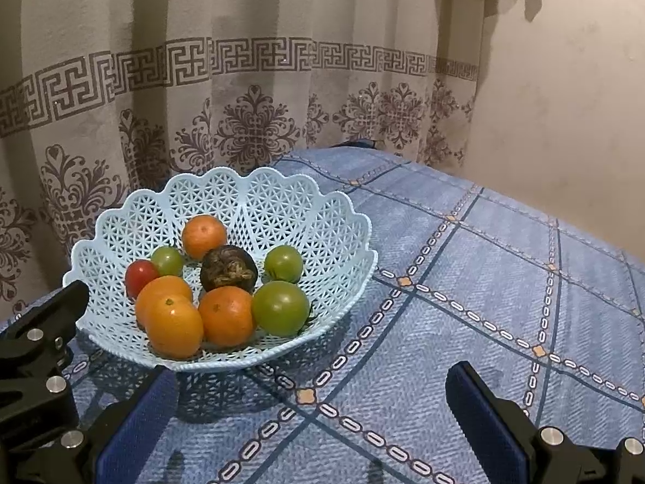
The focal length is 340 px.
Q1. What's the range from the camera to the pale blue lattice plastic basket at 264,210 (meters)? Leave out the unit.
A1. 0.297

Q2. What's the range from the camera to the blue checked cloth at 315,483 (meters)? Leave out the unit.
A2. 0.145

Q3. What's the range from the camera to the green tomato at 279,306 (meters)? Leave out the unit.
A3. 0.188

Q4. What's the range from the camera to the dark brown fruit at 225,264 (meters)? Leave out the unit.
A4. 0.223

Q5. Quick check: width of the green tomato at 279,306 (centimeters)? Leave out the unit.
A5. 3.4

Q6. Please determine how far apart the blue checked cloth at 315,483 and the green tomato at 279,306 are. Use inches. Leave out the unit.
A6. 3.9

